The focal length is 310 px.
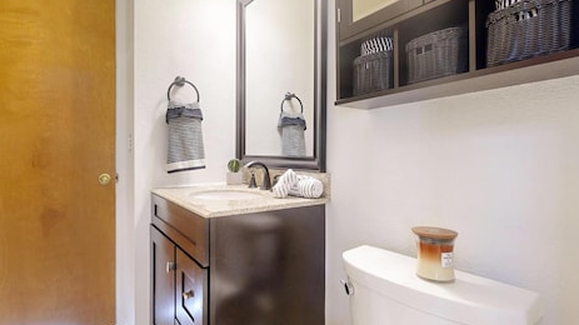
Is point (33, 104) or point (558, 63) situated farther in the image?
point (33, 104)

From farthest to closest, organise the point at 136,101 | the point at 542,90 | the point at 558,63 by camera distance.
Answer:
the point at 136,101 → the point at 542,90 → the point at 558,63

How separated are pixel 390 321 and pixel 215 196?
974 millimetres

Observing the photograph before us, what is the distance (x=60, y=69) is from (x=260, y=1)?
45.7 inches

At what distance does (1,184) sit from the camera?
4.80ft

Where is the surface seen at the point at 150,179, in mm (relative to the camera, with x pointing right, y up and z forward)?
(-759, -92, 1636)

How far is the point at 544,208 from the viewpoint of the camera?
31.8 inches

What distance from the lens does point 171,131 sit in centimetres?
160

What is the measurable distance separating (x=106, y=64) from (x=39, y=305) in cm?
139

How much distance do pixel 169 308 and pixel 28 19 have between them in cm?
163

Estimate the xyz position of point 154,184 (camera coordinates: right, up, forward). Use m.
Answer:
(-0.74, -0.12, 1.65)

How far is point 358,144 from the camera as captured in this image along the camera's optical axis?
1242mm

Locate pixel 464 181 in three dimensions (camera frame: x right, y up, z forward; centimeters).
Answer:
(49, -5, 94)

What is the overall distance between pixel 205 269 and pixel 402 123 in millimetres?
821

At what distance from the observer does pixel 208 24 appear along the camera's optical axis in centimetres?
179

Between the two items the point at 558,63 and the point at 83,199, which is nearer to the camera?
the point at 558,63

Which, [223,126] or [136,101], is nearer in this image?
[136,101]

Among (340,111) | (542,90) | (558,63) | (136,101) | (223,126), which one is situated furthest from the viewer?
(223,126)

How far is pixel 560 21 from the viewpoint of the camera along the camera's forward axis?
26.6 inches

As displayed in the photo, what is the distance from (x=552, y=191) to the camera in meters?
0.79

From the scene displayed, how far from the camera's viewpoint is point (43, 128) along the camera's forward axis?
1.55 metres

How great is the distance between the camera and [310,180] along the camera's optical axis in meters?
1.34

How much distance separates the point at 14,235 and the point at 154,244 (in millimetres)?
739
